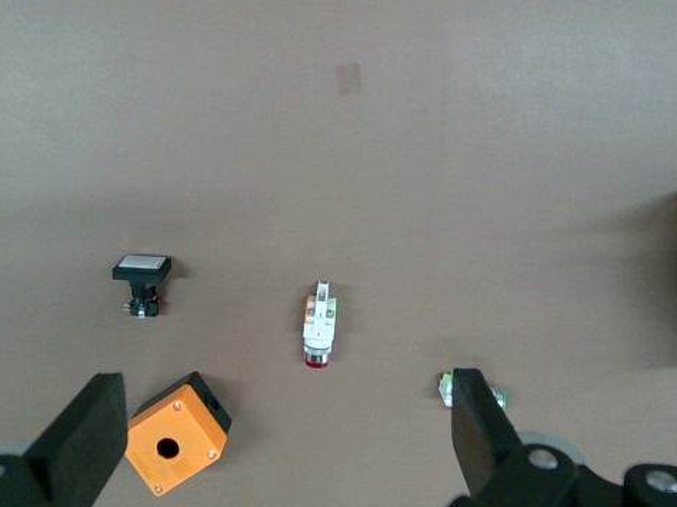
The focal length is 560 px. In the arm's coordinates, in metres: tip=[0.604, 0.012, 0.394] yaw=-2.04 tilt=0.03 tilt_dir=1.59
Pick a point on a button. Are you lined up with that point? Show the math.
Button: pixel (319, 327)
Where the gripper would land: (328, 195)
Error right in the picture ≈ -0.010 m
Error up in the picture ≈ -0.126 m
Picture right, in the arm's axes = (cos(yaw), sin(yaw)) = (cos(-2.04), sin(-2.04)) = (-0.452, -0.892)
Picture up, in the arm's axes = (-sin(yaw), cos(yaw)) = (0.892, -0.452)
Move = error right × picture right + error up × picture up = -0.010 × (-0.452, -0.892) + (-0.126) × (0.892, -0.452) = (-0.108, 0.066) m
Goal = tip + move = (0.604, 0.012) + (-0.108, 0.066) = (0.496, 0.078) m
Distance to move = √((-0.108)² + 0.066²) = 0.127 m
Lined up (within 0.02 m)? 0.127 ≥ 0.02, so no
